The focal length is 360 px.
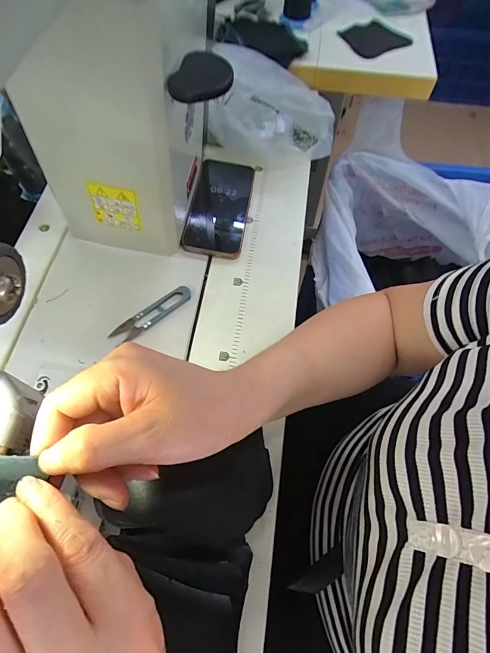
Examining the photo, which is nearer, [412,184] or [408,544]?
[408,544]

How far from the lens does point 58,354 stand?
0.375 m

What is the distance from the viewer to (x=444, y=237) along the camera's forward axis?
0.804 m

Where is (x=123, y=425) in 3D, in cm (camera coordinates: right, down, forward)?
(-6.0, 4.9, 17.5)

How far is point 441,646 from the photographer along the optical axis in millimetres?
171

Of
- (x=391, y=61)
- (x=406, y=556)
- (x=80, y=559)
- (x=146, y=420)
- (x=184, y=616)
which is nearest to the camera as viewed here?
(x=80, y=559)

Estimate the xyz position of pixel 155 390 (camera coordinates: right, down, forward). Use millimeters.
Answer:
(-46, 33, 184)

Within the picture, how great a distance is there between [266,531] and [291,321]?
0.216m

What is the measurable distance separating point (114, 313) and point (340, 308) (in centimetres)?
24.8

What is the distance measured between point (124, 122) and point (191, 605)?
36.4 centimetres

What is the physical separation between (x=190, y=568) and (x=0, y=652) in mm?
162

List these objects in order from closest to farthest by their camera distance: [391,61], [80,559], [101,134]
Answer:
1. [80,559]
2. [101,134]
3. [391,61]

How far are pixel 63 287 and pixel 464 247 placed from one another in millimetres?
796

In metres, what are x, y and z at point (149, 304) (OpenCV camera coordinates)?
(-0.110, -0.025, 0.413)

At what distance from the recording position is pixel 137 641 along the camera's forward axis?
5.29 inches

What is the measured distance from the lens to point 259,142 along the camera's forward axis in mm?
484

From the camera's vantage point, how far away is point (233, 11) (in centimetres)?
61.4

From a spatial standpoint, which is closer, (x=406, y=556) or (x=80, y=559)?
(x=80, y=559)

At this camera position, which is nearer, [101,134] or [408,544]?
[408,544]

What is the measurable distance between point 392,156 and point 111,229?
652 mm

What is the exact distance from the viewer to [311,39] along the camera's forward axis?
0.558 m

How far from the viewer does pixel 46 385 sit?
0.355 m

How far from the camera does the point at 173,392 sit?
0.610ft
